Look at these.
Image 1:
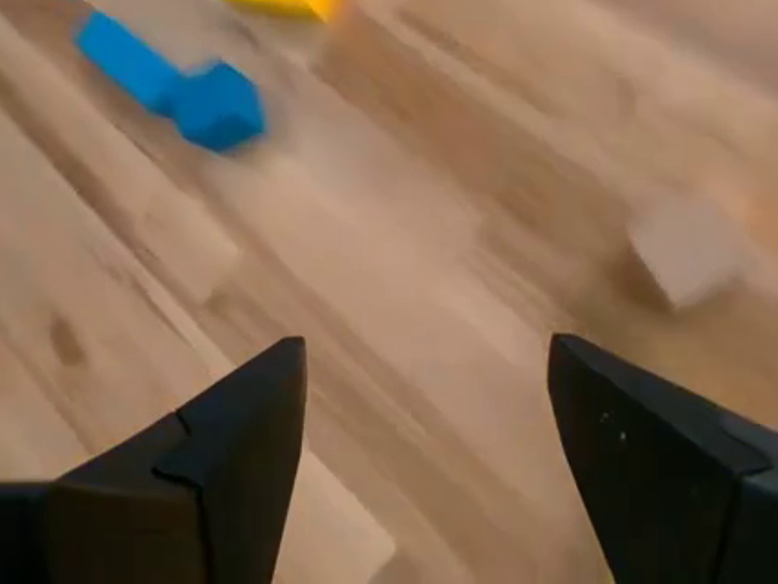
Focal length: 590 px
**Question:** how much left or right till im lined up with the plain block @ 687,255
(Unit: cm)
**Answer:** 9.8 cm to the right

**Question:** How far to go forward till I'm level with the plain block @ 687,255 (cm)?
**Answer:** ~9.9 cm

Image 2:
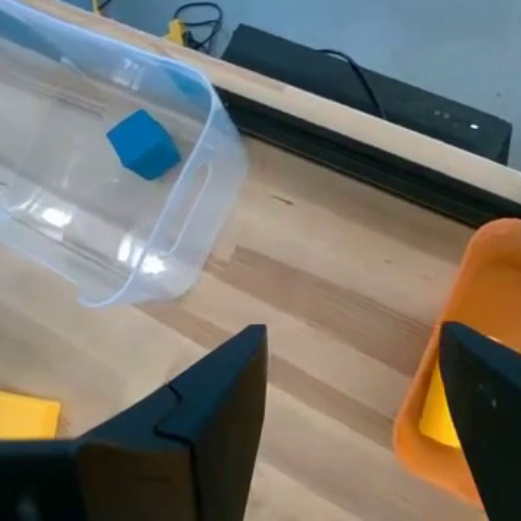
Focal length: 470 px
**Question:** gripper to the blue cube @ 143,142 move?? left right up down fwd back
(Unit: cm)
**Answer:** 12.2 cm to the left, then 2.1 cm up, then 21.8 cm forward

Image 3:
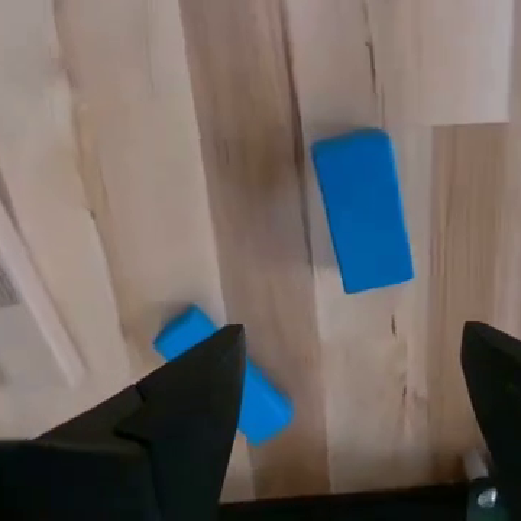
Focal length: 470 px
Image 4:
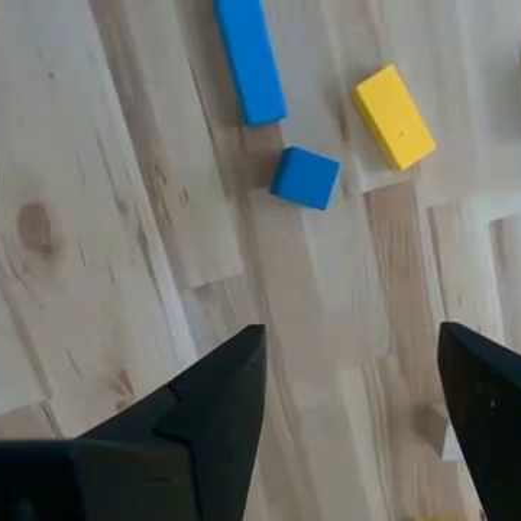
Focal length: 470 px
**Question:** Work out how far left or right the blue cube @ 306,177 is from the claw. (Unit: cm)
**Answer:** 1.6 cm to the left

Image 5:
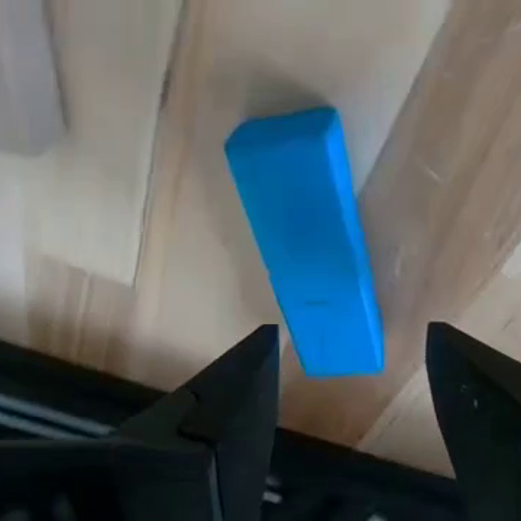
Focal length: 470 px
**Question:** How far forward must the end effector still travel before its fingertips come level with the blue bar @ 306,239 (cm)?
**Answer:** ~1.3 cm

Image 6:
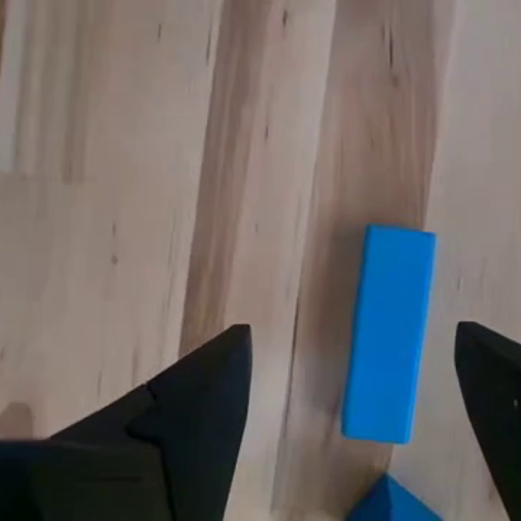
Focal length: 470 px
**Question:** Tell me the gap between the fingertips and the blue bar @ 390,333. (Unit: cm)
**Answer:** ~5.8 cm

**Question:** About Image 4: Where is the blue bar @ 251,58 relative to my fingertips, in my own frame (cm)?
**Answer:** 4.7 cm to the left, then 7.1 cm up, then 19.6 cm forward

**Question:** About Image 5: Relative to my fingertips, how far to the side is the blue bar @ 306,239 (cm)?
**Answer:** 1.3 cm to the left

